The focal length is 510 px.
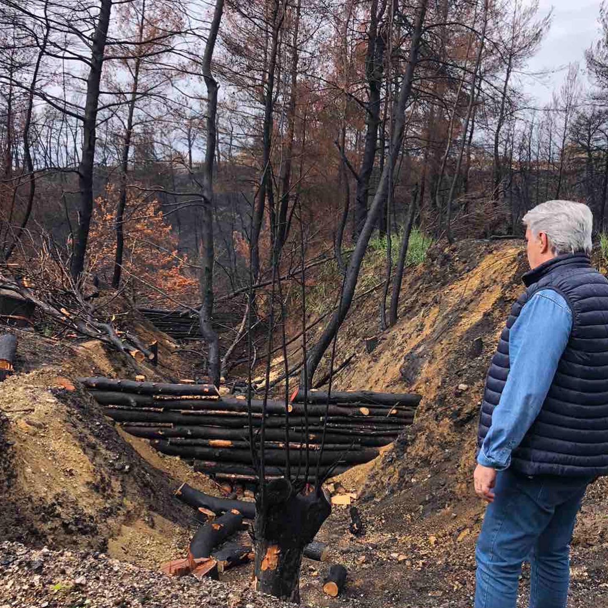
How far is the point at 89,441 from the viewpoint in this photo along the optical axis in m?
4.00

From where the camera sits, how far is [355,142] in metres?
13.6

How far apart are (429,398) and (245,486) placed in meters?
2.03

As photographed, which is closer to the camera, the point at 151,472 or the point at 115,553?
the point at 115,553

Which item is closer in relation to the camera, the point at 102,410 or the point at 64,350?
the point at 102,410

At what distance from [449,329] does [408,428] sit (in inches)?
61.4

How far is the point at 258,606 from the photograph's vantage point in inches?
78.7

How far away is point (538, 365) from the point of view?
1.74 metres

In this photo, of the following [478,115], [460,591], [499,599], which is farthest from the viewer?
[478,115]

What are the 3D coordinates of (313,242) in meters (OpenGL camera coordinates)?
(0.24, 1.51, -12.43)

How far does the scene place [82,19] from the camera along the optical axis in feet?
23.9

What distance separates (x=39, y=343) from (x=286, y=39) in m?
6.21

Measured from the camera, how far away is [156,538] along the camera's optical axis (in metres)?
3.64

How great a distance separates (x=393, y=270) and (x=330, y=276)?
245 cm

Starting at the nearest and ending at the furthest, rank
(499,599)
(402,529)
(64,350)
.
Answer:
1. (499,599)
2. (402,529)
3. (64,350)

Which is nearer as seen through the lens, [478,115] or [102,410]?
[102,410]

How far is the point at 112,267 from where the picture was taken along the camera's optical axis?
53.2ft

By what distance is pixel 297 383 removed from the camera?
22.8 feet

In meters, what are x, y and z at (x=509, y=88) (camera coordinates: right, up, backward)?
(4.14, 4.33, -10.20)

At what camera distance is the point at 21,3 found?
684 centimetres

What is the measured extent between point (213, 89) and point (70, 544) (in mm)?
5842

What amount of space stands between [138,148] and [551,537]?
14.2m

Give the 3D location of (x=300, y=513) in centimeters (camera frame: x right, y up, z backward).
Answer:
(-2, -105, -254)
